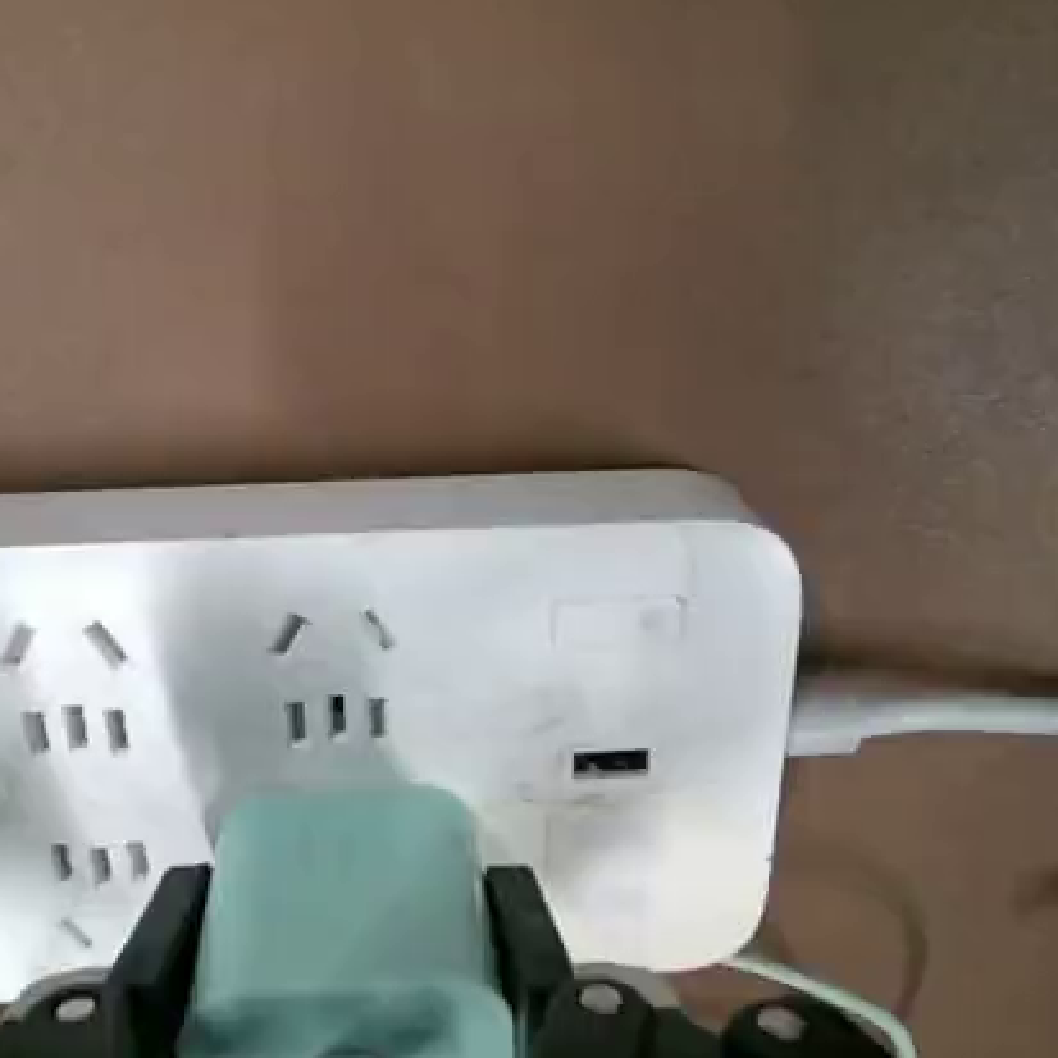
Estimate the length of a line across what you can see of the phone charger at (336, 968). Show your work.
True span: about 3.8 cm
Edges: (194, 974), (491, 962)
Apparent span = sqrt((491 - 194)^2 + (974 - 962)^2) = 297 px
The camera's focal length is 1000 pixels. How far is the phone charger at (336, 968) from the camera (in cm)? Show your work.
Distance = focal length * true span / apparent span = 1000 * 3.8 / 297 = 12.8 cm
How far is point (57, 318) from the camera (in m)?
0.159
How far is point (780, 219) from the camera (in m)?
0.159
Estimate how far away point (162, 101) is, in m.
0.148
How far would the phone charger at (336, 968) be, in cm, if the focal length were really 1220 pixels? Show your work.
Distance = focal length * true span / apparent span = 1220 * 3.8 / 297 = 15.6 cm
